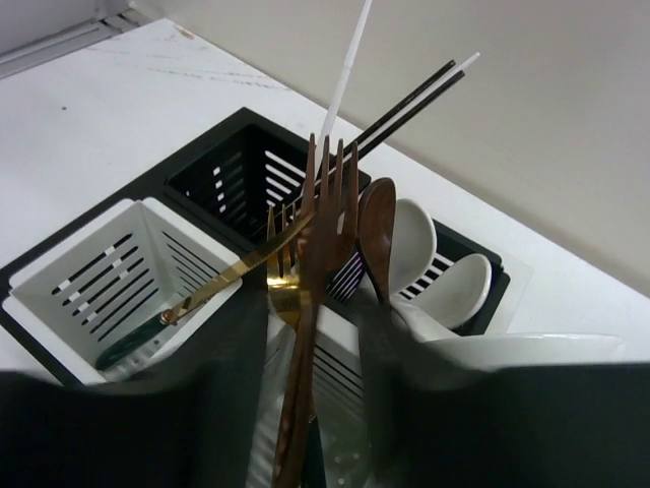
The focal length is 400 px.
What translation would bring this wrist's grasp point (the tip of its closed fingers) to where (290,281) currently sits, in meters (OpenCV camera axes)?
(-0.011, -0.004, 0.031)

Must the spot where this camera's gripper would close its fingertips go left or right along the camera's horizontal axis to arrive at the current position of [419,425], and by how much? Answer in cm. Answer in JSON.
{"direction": "right", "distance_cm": 1.7}

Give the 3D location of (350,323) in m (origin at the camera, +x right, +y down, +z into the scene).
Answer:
(0.011, 0.036, 0.190)

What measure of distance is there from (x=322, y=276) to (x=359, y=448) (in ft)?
0.450

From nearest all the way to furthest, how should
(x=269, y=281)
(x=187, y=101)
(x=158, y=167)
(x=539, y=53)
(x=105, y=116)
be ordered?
(x=269, y=281), (x=158, y=167), (x=539, y=53), (x=105, y=116), (x=187, y=101)

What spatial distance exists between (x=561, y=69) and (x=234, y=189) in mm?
274

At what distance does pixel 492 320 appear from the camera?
199 mm

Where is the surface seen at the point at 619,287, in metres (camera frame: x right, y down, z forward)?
(0.283, 0.039, 0.384)

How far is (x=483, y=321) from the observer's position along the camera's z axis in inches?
7.78

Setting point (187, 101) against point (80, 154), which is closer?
point (80, 154)

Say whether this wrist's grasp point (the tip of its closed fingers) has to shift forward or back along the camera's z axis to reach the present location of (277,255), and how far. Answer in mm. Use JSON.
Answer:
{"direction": "forward", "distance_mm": 31}

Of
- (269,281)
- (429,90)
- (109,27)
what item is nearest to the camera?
(269,281)

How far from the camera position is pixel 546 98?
336mm

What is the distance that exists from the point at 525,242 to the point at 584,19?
0.651ft

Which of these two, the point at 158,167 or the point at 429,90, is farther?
the point at 158,167

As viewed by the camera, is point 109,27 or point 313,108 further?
point 109,27

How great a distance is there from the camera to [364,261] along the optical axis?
21.6cm

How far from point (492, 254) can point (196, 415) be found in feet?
0.636

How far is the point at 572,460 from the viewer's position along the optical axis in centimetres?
2.9

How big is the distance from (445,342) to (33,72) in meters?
0.583

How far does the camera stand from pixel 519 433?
30 mm

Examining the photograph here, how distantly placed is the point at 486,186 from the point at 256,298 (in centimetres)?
36.2

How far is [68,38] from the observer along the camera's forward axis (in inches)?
22.02

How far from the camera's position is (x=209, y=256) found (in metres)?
0.210

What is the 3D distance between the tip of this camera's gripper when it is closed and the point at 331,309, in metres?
0.046

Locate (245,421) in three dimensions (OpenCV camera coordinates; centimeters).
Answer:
(-2.1, 4.4, 10.2)

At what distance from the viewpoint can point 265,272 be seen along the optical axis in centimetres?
19.3
